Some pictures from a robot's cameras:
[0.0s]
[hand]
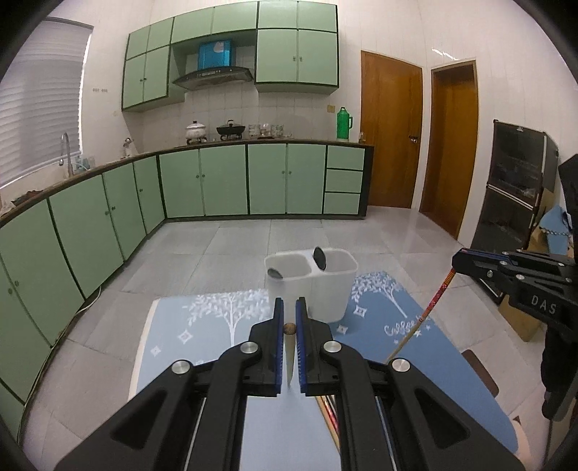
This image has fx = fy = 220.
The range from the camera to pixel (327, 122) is 7.3 feet.
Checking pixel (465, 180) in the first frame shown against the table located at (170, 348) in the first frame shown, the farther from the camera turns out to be pixel (465, 180) in the first frame shown.
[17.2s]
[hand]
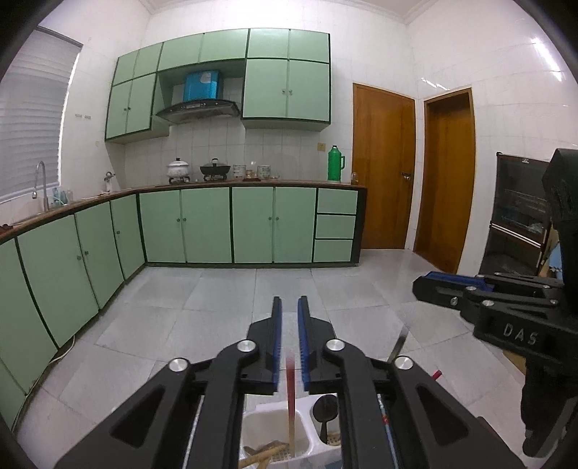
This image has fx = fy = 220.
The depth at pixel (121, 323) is 3.5 feet.
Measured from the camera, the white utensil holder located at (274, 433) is 0.6 feet away.
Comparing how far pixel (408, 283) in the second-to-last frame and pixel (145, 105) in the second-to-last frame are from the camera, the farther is pixel (145, 105) in the second-to-last frame.
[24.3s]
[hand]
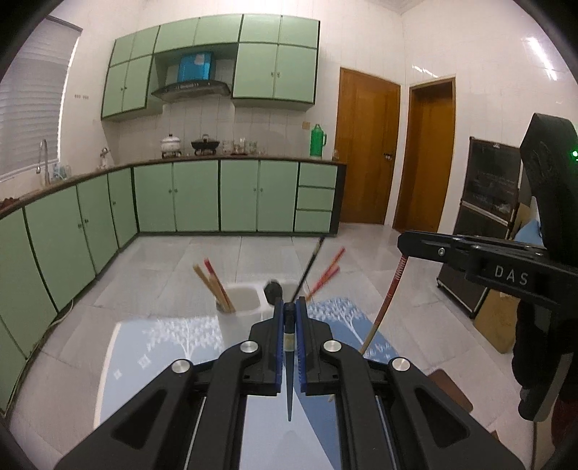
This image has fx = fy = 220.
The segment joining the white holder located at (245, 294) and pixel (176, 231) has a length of 6.6 feet.
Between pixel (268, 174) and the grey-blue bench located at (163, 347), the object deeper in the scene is pixel (268, 174).
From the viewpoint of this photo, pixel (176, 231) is 6.7 feet away.
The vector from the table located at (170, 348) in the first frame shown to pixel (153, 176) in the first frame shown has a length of 6.6 feet.
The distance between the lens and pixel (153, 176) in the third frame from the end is 5.8 feet.
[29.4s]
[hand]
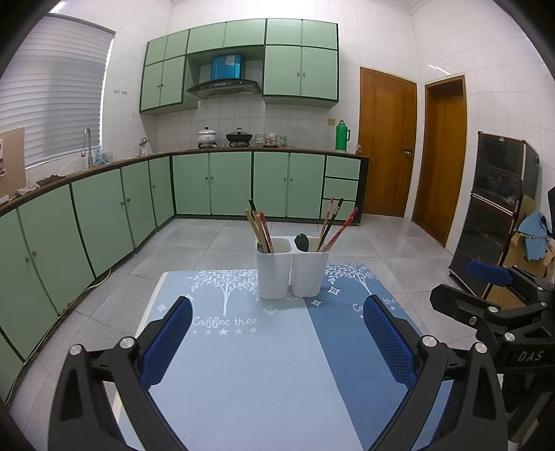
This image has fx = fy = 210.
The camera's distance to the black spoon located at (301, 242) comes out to 1.5 feet.
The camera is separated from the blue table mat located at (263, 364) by 1.0 feet.
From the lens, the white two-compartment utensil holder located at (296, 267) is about 1.4 feet away.
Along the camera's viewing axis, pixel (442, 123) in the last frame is 6.0 feet out.
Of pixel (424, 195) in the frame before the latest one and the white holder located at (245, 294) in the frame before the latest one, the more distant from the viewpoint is pixel (424, 195) in the frame before the latest one.
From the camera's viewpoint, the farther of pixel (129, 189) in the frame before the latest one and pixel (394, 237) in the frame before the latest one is pixel (394, 237) in the frame before the latest one.
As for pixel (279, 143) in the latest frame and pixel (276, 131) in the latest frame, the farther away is pixel (276, 131) in the latest frame.
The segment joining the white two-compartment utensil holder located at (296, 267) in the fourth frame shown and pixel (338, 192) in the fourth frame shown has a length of 6.1 feet.
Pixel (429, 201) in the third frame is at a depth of 7.3 feet.
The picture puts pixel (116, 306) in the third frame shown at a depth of 3.4 feet.
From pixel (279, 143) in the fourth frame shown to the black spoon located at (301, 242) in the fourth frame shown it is 6.1 feet.
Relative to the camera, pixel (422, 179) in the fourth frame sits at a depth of 7.7 feet.
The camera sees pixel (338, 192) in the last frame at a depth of 6.9 feet.
